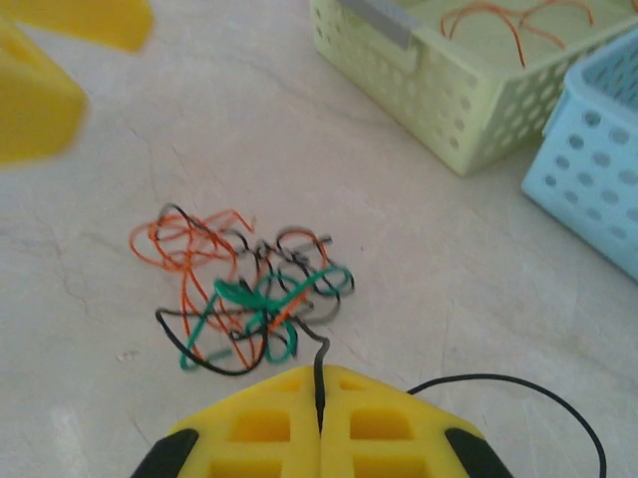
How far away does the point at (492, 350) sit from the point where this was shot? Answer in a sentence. The camera sees the point at (492, 350) at a depth of 20.0 cm.
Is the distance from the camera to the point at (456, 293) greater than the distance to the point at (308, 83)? No
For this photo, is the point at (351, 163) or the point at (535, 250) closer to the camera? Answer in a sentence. Weighing the point at (351, 163) against the point at (535, 250) for camera distance, the nearer is the point at (535, 250).
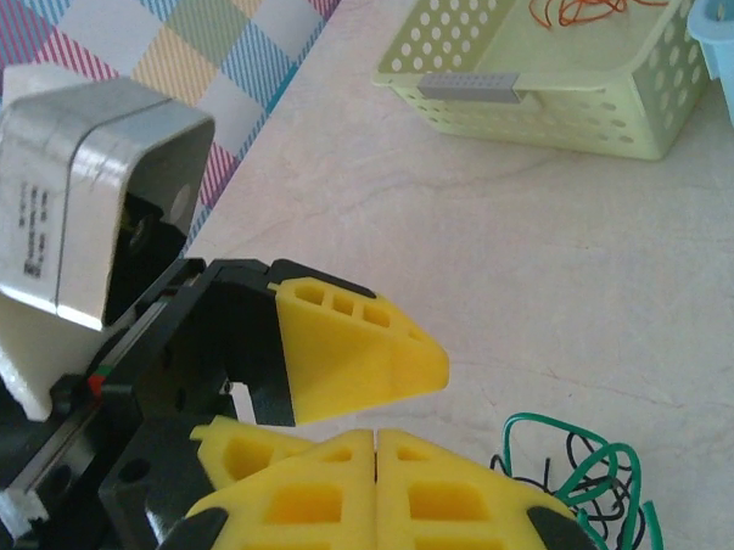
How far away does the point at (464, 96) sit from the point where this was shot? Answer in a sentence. The camera sees the point at (464, 96) at a depth of 29.8 cm.
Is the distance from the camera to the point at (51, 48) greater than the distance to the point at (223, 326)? Yes
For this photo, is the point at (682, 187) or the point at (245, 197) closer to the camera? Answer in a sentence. Weighing the point at (682, 187) against the point at (245, 197) for camera distance, the nearer is the point at (682, 187).
